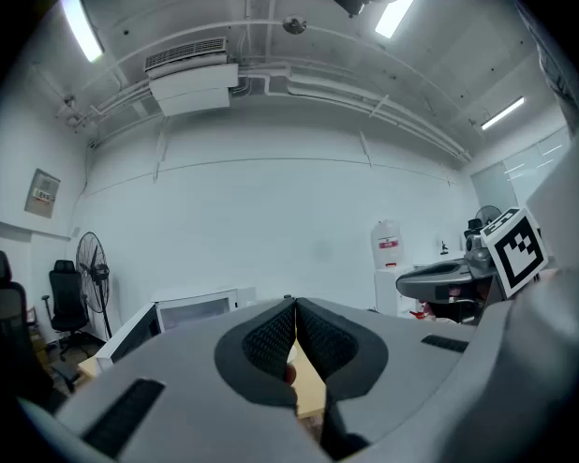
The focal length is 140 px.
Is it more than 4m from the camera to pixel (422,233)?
No
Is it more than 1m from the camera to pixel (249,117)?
Yes
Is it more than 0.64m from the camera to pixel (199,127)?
Yes
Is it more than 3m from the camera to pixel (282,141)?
No
